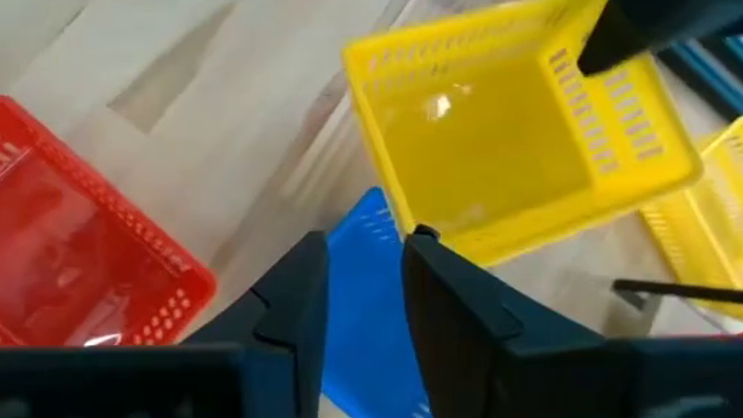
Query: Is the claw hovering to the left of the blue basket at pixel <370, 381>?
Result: yes
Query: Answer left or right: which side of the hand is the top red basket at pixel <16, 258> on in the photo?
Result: left
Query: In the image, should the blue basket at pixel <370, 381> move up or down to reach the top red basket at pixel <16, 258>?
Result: up
